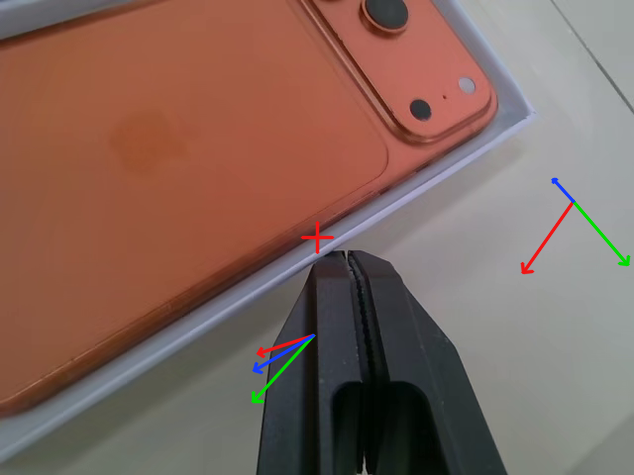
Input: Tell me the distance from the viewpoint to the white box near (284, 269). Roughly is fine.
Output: Approx. 9cm
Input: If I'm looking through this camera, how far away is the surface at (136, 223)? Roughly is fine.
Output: Approx. 9cm
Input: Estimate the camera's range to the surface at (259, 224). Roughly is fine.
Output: Approx. 9cm
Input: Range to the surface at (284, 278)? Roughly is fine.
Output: Approx. 9cm
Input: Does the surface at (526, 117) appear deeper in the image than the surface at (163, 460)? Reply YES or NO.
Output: YES
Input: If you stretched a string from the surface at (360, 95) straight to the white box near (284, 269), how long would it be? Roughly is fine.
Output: Approx. 5cm
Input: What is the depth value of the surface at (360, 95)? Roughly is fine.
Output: Approx. 11cm
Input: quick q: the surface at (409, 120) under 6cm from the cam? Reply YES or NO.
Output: NO
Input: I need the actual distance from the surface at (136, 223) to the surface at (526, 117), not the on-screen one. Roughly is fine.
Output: Approx. 13cm
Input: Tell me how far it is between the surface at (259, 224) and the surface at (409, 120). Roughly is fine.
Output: Approx. 5cm
